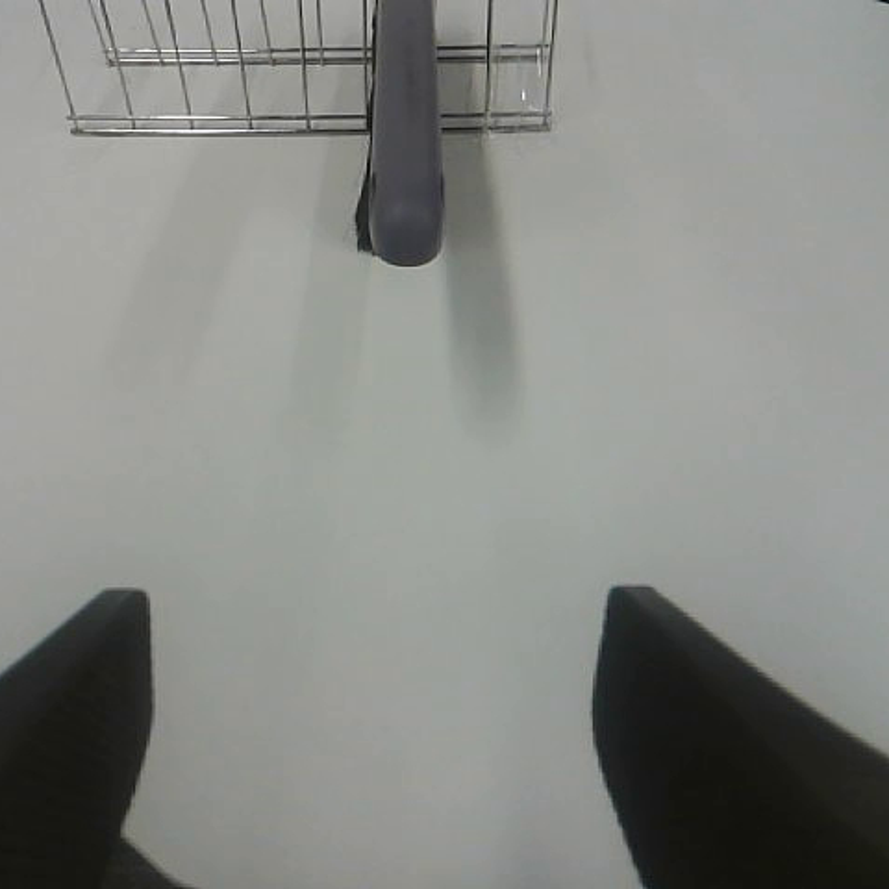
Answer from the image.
Say whether the brush handle at (404,130) is left of the gripper. Reply YES or NO.
NO
find the forward offset of the brush handle at (404,130) from the fingertips along the approach axis
Use centimeters. Round it. Number only.
27
